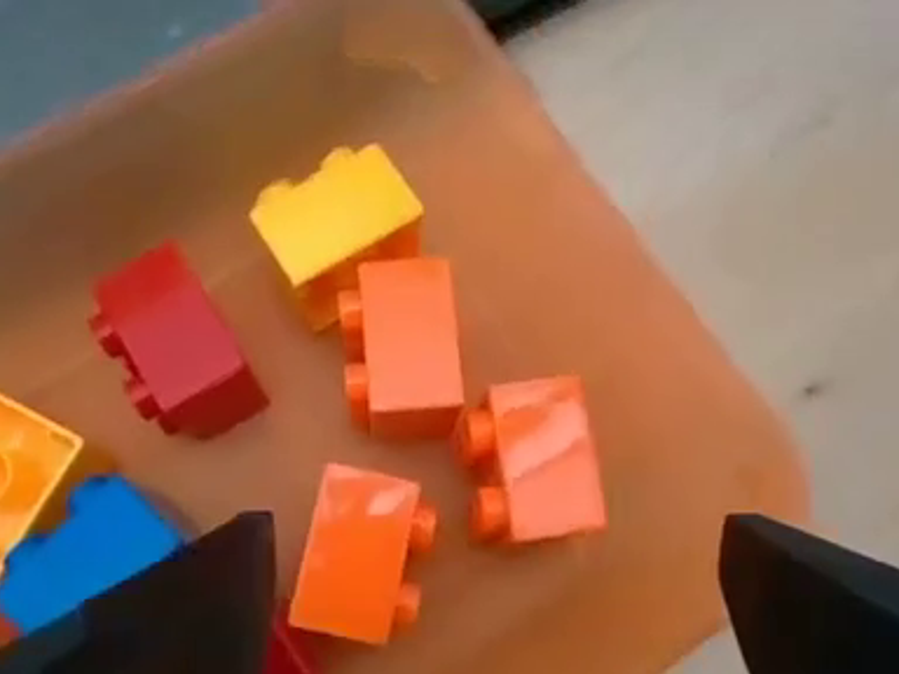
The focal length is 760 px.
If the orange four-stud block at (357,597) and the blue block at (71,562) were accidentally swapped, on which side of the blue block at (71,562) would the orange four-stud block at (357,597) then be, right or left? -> left
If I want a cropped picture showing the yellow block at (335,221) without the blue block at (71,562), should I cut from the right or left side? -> left
